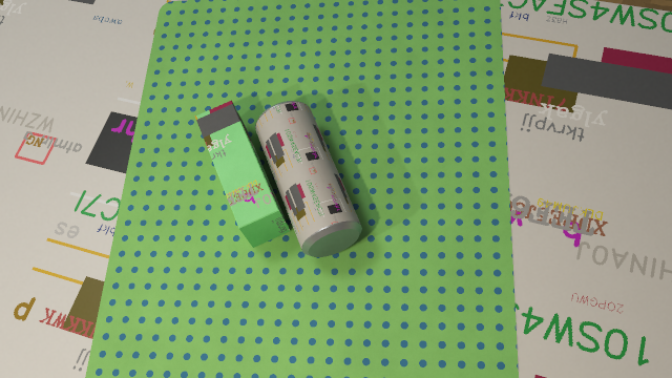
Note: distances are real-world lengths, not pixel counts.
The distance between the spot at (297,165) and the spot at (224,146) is 7.2 centimeters.
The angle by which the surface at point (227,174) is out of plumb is 90 deg.
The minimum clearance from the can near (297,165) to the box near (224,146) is 0.5 centimeters.
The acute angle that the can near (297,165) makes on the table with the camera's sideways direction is 69 deg.
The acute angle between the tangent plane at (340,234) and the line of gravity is 1 deg.
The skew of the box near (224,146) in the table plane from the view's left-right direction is 67 deg.
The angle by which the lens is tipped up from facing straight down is 26 deg.
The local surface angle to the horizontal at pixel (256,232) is 90 deg.
